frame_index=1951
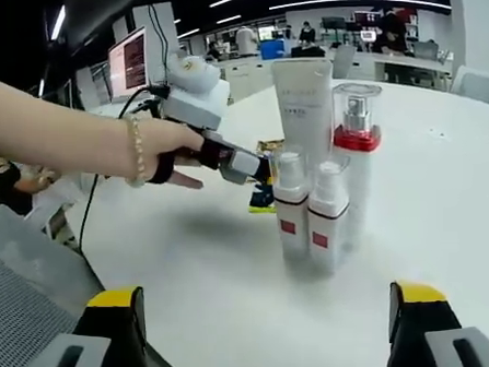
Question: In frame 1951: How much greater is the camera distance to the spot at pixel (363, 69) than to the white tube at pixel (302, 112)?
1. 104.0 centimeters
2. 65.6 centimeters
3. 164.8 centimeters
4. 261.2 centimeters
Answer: 3

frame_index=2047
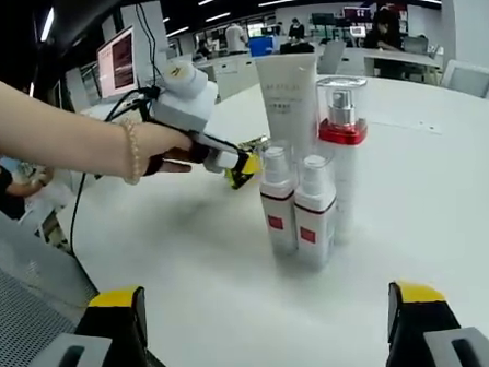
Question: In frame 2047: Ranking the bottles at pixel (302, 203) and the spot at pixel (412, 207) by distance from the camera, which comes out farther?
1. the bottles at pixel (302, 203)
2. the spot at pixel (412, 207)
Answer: 2

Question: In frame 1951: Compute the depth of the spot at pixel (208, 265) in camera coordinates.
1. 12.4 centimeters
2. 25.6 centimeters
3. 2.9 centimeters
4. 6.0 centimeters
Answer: 2

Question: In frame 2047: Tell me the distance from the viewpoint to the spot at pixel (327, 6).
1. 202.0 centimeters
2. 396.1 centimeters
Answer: 2

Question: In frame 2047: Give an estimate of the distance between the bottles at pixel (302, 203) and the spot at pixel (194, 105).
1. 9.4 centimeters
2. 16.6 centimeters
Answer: 2

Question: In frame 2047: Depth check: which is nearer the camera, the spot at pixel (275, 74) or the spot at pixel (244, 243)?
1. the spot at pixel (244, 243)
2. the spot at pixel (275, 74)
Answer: 2

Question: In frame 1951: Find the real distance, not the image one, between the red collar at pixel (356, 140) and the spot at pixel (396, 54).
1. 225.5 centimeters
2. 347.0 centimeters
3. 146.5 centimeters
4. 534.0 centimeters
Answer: 2

